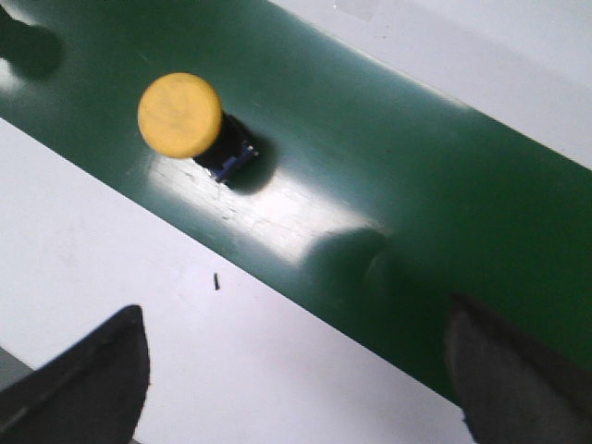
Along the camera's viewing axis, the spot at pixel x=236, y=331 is 0.337 m out.
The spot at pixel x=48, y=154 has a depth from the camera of 0.369 m.
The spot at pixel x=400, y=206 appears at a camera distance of 0.259 m.
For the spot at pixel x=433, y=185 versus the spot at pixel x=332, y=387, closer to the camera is the spot at pixel x=433, y=185.
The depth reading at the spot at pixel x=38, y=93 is 0.296 m.
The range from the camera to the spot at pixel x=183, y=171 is 0.278 m.
